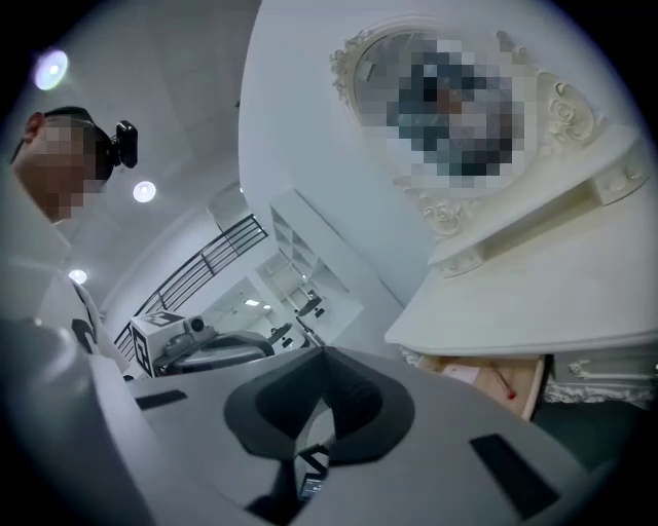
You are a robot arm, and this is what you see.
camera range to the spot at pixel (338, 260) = 116.0 cm
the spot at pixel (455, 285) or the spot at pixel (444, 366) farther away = the spot at pixel (455, 285)
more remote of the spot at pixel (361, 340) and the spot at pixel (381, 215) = the spot at pixel (361, 340)
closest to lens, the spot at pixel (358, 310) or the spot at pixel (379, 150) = the spot at pixel (379, 150)
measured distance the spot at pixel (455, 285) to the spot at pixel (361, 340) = 75.3 cm
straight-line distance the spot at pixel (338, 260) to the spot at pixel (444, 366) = 92.3 cm
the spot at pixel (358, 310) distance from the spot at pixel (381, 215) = 69.4 cm
